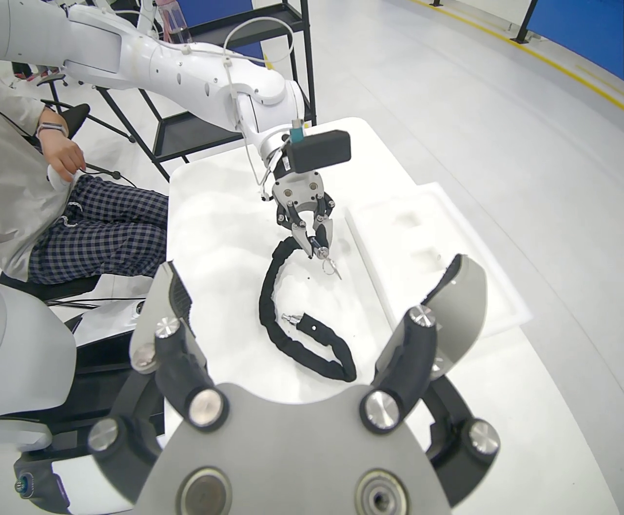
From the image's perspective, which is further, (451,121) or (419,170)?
(451,121)

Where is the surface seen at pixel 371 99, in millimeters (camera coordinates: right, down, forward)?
(520, -1155, 1762)

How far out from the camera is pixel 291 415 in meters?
0.058

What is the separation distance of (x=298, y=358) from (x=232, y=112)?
0.400 metres

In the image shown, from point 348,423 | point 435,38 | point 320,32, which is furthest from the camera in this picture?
point 320,32

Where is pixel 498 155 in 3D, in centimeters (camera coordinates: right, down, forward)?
(119.6, -56.6, 135.1)

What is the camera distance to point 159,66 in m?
0.316

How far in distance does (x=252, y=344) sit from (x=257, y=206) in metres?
0.313

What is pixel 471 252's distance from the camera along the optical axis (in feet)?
1.326

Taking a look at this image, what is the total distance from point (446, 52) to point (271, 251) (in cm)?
280.5

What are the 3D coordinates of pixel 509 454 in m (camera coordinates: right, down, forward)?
(0.287, 0.290, 0.286)

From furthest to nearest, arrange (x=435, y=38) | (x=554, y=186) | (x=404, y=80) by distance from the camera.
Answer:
(x=435, y=38) → (x=404, y=80) → (x=554, y=186)

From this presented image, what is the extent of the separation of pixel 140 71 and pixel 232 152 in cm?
36.3

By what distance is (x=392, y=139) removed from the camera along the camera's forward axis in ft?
4.975

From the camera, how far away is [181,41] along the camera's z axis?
0.801m

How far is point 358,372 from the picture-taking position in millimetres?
369

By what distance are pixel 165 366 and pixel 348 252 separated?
0.426 meters

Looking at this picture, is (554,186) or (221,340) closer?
(221,340)

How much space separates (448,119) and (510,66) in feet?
3.707

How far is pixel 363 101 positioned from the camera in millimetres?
1762

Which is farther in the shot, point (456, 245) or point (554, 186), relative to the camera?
point (554, 186)

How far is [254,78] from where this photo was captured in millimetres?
314

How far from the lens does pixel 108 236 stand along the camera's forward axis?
654 mm
